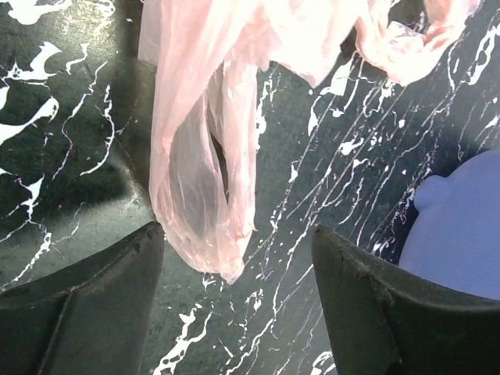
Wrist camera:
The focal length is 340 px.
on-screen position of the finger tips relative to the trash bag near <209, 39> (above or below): Below.
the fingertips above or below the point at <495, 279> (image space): Above.
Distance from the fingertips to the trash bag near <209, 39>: 8 cm.
